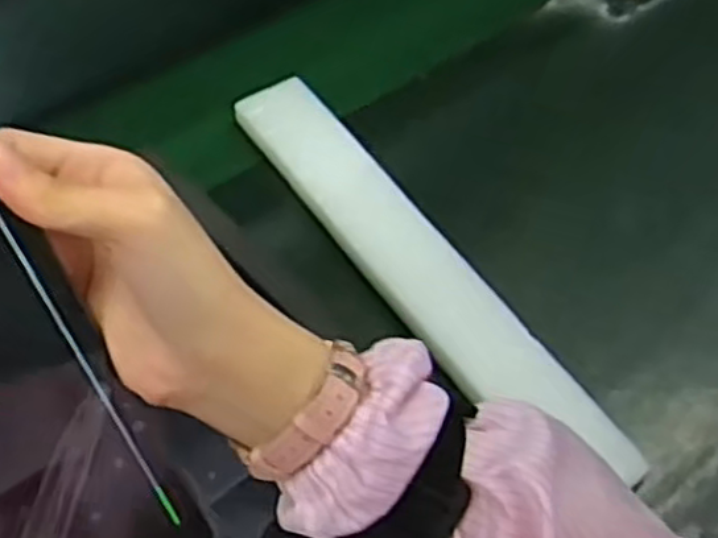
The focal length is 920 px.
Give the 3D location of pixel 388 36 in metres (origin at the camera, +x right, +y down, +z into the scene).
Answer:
(0.025, -0.199, 0.785)

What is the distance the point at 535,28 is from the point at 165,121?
1.033ft

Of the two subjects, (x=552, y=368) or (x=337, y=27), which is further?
(x=337, y=27)

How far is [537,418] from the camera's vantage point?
389 mm

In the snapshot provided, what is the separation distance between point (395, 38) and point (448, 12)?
55mm

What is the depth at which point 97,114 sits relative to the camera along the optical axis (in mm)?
717

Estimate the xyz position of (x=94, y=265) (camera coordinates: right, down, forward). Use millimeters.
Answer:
(-100, -1, 349)

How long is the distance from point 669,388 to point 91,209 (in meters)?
0.405

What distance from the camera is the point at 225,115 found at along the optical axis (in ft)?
2.407

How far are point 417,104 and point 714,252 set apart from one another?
0.829ft

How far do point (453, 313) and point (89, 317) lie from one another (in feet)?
1.006

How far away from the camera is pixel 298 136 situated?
2.251ft

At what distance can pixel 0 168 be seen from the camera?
309mm

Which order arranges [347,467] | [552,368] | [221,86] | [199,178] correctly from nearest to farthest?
[347,467] → [552,368] → [199,178] → [221,86]

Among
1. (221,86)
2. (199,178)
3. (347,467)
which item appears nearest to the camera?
(347,467)

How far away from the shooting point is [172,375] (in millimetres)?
334

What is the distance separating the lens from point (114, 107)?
0.727m

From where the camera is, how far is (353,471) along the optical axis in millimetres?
335

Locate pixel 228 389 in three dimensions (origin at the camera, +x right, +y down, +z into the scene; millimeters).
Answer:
(-47, 44, 336)

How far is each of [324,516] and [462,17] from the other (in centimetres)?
55.3

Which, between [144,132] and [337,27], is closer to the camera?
[144,132]

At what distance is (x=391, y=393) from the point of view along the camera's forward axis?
0.334 meters

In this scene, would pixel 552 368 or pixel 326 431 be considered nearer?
pixel 326 431
